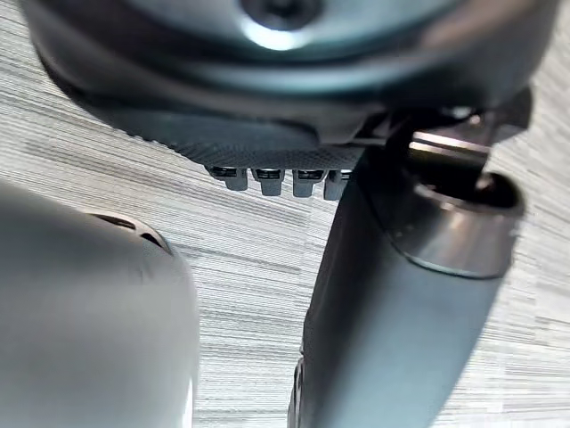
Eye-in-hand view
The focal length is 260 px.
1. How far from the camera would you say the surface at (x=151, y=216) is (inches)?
Approximately 18.2 inches.
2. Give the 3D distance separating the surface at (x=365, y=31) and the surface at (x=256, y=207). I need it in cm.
Approximately 50.0 centimeters.
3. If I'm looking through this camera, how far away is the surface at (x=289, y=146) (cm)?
Approximately 6.1 centimeters.
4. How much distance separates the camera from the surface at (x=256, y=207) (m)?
Approximately 0.529 meters.
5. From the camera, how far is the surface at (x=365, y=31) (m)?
Approximately 0.038 meters.
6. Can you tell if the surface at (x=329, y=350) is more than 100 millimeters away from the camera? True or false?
False.
